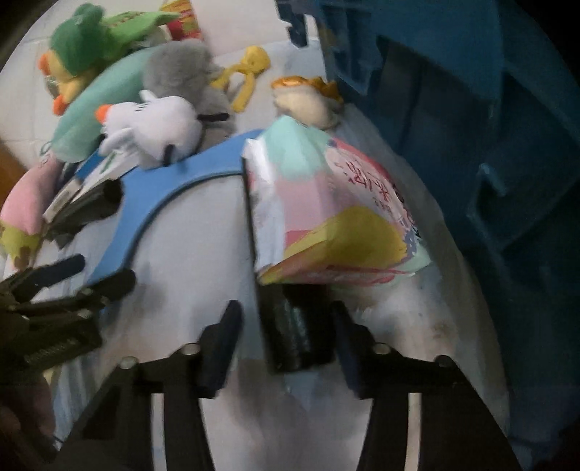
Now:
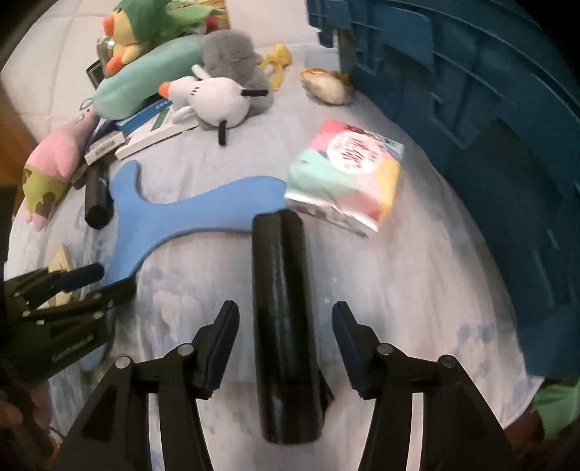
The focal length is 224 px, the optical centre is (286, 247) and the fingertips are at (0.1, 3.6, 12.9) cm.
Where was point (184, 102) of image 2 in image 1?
[122, 137]
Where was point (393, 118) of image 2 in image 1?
[397, 148]
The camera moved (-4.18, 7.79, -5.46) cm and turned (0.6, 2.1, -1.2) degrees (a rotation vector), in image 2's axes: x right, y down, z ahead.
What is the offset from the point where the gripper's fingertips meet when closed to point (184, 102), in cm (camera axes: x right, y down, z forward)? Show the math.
In image 1: (122, 137)
Lens distortion: too large to triangulate
Estimated depth ≈ 20.7 cm
Right of the camera ≈ -12.3 cm
Down from the camera ≈ -17.4 cm
From the fingertips = (right, down, depth) - fingertips = (-12.3, -17.4, 20.7) - (0.1, 3.6, 12.9) = (-12.4, -21.0, 7.8) cm
Would the fingertips close on that exact spot? no
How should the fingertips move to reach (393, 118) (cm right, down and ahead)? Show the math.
In image 1: (397, 148)
Lens distortion: too large to triangulate
Estimated depth ≈ 21.7 cm
Right of the camera ≈ 13.0 cm
Down from the camera ≈ -15.7 cm
From the fingertips = (right, down, depth) - fingertips = (13.0, -15.7, 21.7) - (0.1, 3.6, 12.9) = (12.9, -19.3, 8.8) cm
Would the fingertips close on that exact spot? no
